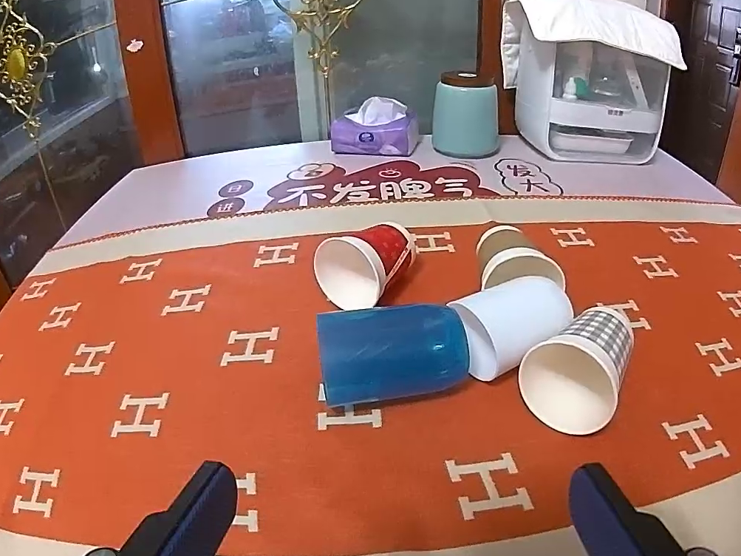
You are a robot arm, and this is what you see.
- If this photo were flipped upside down, would the teal canister appear above the beige paper cup at <517, 262>?
- no
- If the teal canister and the white cup at <513, 316> were towed in a line straight toward the camera, would the white cup at <513, 316> be in front?
- yes
- In a y-up frame laid over the photo, is the y component of the offset vector from the teal canister toward the blue plastic cup at <406, 349> negative or positive?
- negative
